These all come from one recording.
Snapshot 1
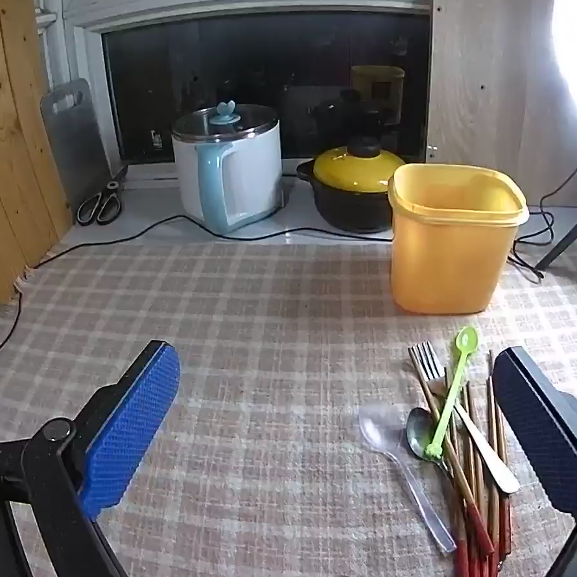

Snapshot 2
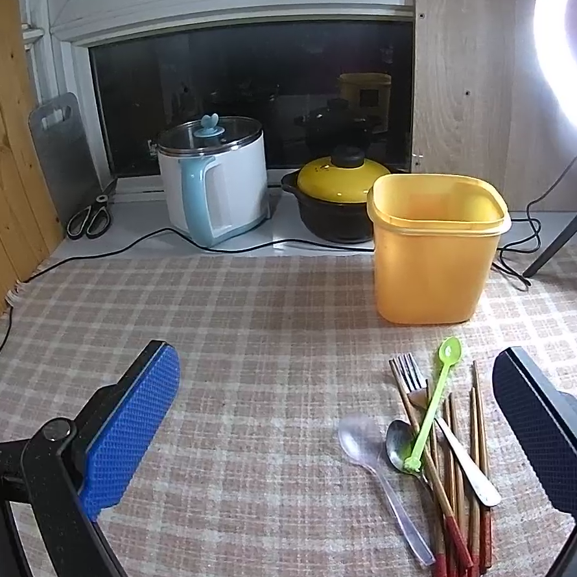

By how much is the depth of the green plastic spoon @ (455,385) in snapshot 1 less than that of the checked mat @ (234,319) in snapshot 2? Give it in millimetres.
110 mm.

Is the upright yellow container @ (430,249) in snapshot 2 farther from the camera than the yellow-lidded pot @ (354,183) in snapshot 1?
Nope.

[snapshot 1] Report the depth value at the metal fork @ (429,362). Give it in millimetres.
385 mm.

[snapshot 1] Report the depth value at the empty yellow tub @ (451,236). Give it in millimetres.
377 mm.

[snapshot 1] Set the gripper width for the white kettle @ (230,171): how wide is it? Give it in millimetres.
161 mm.

